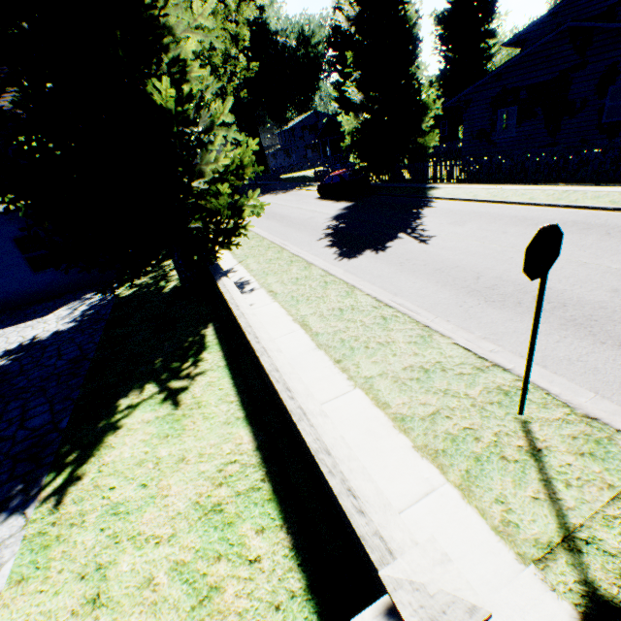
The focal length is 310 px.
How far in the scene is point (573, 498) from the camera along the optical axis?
2916 millimetres

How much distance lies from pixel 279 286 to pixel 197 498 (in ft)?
19.9

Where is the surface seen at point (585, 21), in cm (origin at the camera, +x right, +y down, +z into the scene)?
(1308, -1373, 1477)

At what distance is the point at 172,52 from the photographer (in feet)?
26.2

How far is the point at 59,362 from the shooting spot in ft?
24.7

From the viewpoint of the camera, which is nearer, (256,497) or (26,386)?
(256,497)

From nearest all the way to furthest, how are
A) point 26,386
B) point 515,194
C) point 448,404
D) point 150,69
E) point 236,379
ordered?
point 448,404
point 236,379
point 26,386
point 150,69
point 515,194

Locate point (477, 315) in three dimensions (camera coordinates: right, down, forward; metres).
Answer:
(3.27, 0.10, 6.06)

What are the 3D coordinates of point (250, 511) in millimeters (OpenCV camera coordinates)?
(-666, 2245, 3463)

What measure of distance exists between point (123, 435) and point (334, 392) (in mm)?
3392

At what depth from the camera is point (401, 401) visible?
14.3ft

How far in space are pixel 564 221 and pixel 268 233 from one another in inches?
479

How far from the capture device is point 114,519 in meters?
3.68

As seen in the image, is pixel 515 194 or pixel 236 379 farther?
pixel 515 194

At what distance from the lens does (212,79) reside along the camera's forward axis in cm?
834

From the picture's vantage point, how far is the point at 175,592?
2920 mm

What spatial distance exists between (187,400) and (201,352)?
1.50m

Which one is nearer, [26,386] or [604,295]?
[604,295]

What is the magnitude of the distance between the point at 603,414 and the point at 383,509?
3.08 m

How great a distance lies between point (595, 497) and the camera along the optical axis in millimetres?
2891

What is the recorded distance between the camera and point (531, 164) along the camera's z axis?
14.8 meters

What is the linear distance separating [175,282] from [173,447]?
8.23 m

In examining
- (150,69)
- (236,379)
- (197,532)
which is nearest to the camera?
(197,532)
